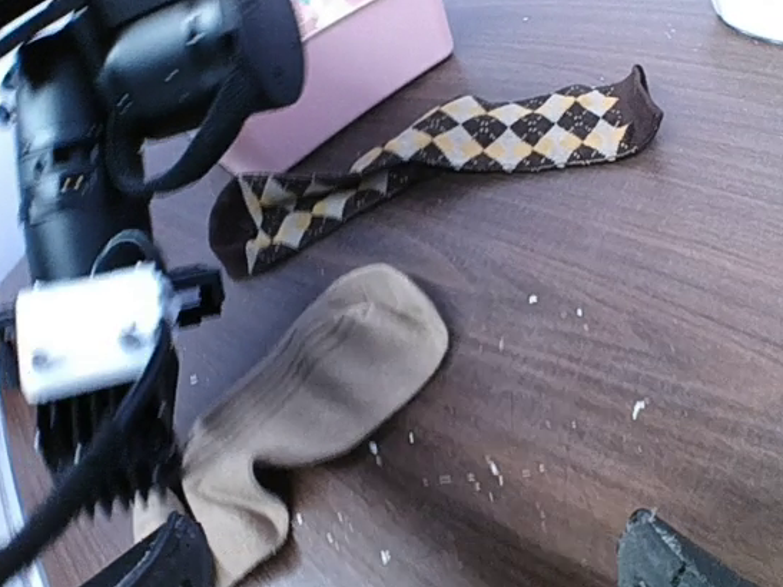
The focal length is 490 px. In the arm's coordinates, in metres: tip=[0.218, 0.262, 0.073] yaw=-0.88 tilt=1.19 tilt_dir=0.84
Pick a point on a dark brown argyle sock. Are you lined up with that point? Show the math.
Dark brown argyle sock: pixel (268, 216)
Going straight down, the gripper lands at: (483, 584)
Offset right in the picture ≈ -0.110 m
Offset up in the picture ≈ 0.213 m
Picture right, in the arm's axes = (cos(yaw), sin(yaw)) = (cos(-0.88), sin(-0.88)) = (0.637, -0.771)
Picture up, in the arm's axes = (-sin(yaw), cos(yaw)) = (0.771, 0.637)
Move = offset right × picture right + offset up × picture up = -0.110 × (0.637, -0.771) + 0.213 × (0.771, 0.637) = (0.094, 0.220) m
New position = tip + move = (0.218, 0.262) + (0.094, 0.220) = (0.312, 0.482) m
Distance to move = √(0.094² + 0.220²) = 0.239 m
Lined up (within 0.02 m)? 0.239 ≥ 0.02, so no
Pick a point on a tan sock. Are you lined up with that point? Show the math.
Tan sock: pixel (365, 345)
Going straight down, the gripper lands at: (483, 584)
Offset right in the picture ≈ -0.043 m
Offset up in the picture ≈ 0.105 m
Picture right, in the arm's axes = (cos(yaw), sin(yaw)) = (cos(-0.88), sin(-0.88)) = (0.637, -0.771)
Picture up, in the arm's axes = (-sin(yaw), cos(yaw)) = (0.771, 0.637)
Move = offset right × picture right + offset up × picture up = -0.043 × (0.637, -0.771) + 0.105 × (0.771, 0.637) = (0.054, 0.100) m
New position = tip + move = (0.218, 0.262) + (0.054, 0.100) = (0.272, 0.362) m
Distance to move = √(0.054² + 0.100²) = 0.114 m
Lined up (within 0.02 m)? 0.114 ≥ 0.02, so no
